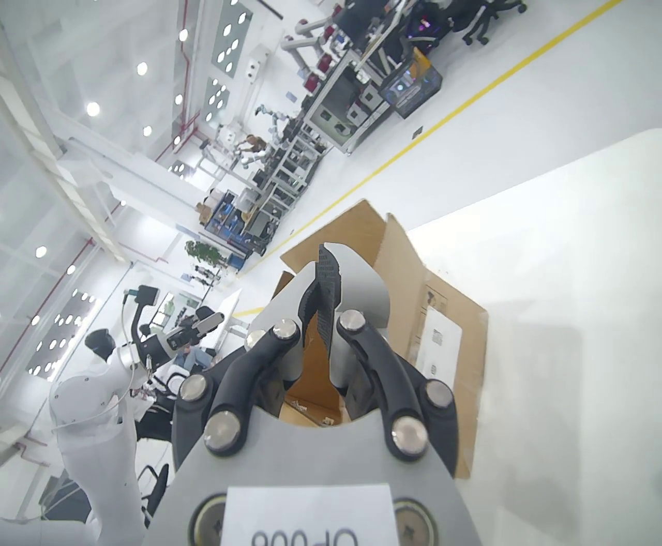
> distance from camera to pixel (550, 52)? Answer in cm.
131.8 cm
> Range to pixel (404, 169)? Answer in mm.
2157 mm
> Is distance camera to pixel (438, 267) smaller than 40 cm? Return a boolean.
False
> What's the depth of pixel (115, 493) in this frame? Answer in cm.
37.2 cm
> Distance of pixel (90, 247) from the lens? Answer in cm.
583.3 cm
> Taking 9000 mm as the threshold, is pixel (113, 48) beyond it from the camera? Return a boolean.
False
